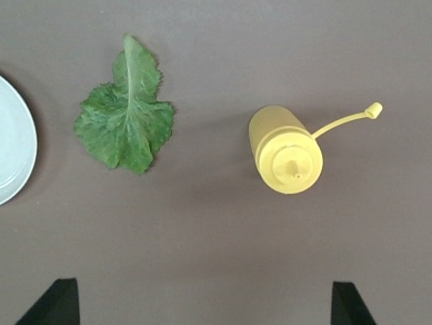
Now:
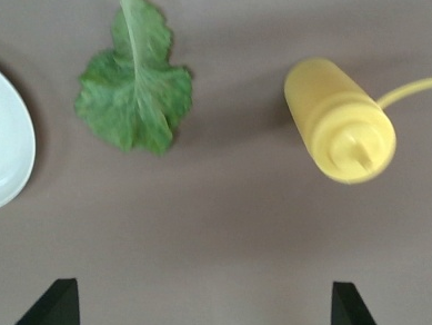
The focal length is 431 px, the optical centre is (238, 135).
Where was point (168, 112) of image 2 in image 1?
[151, 139]
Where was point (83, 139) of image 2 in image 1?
[77, 156]
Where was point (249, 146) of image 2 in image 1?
[216, 174]
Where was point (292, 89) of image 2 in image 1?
[252, 126]
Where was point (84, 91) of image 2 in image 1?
[84, 115]
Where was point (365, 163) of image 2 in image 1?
[297, 175]
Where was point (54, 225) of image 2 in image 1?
[40, 231]
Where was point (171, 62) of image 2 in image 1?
[158, 98]
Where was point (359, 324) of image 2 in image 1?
on the gripper
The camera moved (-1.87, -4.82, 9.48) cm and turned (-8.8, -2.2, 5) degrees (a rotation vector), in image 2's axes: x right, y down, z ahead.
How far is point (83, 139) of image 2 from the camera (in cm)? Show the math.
Same point in image 1: (77, 156)
Lens distortion: small
Without the rotation = (77, 156) rotated by (8.8, 2.2, -5) degrees = (95, 103)
Shift in y = 103 − 139 = -36 px
Pixels from centre = 103 − 135 = -32 px
Depth = (focal length × move down − pixels from centre × move ahead) ÷ shift = (431 × (-4.82) − (-32) × 9.48) ÷ (-36) = (-2077.42 − (-303.36)) ÷ (-36) = -1774.06 ÷ (-36) = 49.3 cm
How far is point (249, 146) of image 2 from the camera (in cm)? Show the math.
Same point in image 1: (216, 174)
Lens distortion: small
Without the rotation = (216, 174) rotated by (8.8, 2.2, -5) degrees = (233, 109)
Shift in y = 109 − 146 = -37 px
Pixels from centre = 109 − 135 = -26 px
Depth = (focal length × move down − pixels from centre × move ahead) ÷ shift = (431 × (-4.82) − (-26) × 9.48) ÷ (-37) = (-2077.42 − (-246.48)) ÷ (-37) = -1830.94 ÷ (-37) = 49.5 cm
